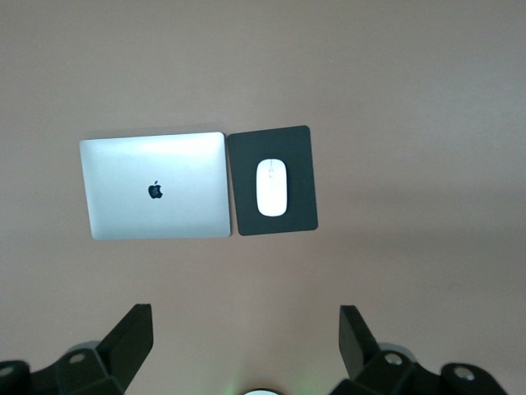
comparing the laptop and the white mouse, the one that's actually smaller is the white mouse.
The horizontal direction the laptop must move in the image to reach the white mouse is right.
